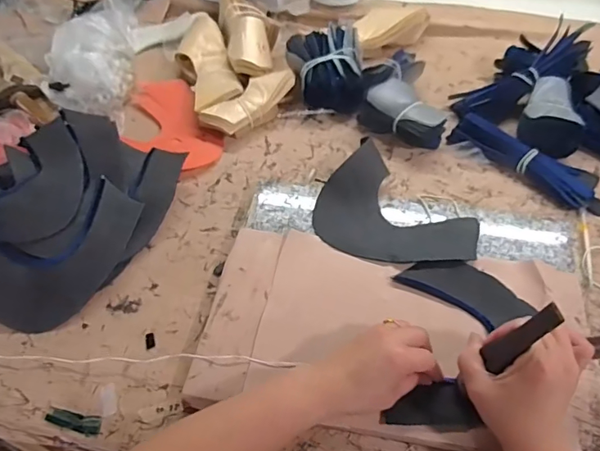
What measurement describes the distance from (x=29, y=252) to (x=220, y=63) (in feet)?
1.330

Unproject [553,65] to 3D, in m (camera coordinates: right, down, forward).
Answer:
(0.368, -0.228, 0.708)

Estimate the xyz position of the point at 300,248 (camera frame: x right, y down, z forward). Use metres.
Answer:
(0.001, 0.028, 0.558)

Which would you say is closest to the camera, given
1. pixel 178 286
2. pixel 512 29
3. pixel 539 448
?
pixel 539 448

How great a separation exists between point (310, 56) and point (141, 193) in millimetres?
316

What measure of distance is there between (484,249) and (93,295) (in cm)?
44.9

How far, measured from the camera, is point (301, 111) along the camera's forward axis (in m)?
0.743

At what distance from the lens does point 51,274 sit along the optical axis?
0.534 m

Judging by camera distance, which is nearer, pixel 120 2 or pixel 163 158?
pixel 163 158

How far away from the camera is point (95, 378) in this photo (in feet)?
1.589

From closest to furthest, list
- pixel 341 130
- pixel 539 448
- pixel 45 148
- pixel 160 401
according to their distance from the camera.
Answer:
pixel 539 448 < pixel 160 401 < pixel 45 148 < pixel 341 130

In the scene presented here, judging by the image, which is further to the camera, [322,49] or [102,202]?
[322,49]

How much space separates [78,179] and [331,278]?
12.84 inches

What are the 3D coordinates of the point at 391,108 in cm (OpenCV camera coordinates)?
(12.7, -15.8, 67.7)

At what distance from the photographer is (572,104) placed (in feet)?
2.153

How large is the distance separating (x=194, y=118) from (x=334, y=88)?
0.687 feet

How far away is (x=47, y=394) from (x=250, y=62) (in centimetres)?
52.0

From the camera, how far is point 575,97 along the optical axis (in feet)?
2.184

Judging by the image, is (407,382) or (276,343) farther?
(276,343)

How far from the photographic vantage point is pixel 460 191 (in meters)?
0.635

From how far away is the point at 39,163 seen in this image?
60.2 centimetres

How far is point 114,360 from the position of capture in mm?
497

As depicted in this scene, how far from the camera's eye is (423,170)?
2.177 feet
